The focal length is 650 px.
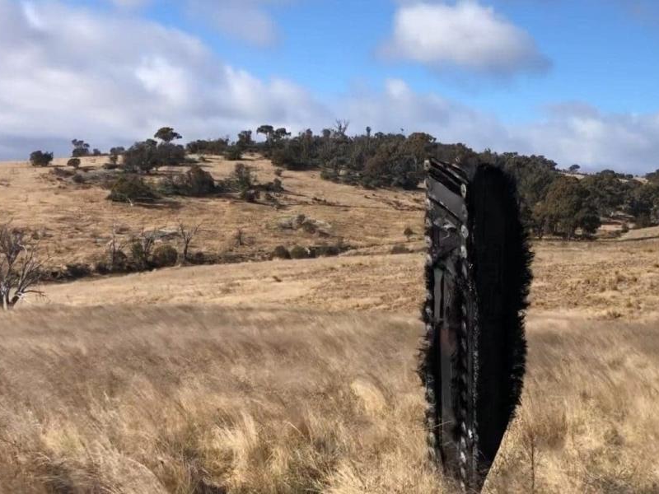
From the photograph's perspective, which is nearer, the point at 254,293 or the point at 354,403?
the point at 354,403

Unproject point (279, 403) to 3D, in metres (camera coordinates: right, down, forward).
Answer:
(-0.40, 1.26, 5.26)

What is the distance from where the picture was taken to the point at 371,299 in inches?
986

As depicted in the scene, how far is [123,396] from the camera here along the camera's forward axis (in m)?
5.61

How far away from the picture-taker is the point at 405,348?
9010mm

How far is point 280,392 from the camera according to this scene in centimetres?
578

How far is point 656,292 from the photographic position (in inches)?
835

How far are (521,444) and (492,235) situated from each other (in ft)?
6.09

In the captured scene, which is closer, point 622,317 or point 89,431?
point 89,431

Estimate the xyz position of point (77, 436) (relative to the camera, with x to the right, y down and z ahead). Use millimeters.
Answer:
(-1596, 1201, 4166)

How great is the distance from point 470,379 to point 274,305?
20.4 meters

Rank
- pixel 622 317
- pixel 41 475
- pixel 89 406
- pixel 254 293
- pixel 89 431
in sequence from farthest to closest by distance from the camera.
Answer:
pixel 254 293
pixel 622 317
pixel 89 406
pixel 89 431
pixel 41 475

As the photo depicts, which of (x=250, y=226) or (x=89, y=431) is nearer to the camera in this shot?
(x=89, y=431)

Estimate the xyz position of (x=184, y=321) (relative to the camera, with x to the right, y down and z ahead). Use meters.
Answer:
(-2.91, 1.50, 13.22)

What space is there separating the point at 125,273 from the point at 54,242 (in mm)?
7538

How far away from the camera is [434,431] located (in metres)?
3.73

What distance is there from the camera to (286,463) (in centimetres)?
388

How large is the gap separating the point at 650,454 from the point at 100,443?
344 centimetres

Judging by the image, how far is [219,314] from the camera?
1620cm

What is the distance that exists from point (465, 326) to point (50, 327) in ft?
32.8

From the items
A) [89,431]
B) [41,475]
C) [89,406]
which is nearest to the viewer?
[41,475]

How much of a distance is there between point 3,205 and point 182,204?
1552cm

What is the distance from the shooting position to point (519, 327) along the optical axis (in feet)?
11.6
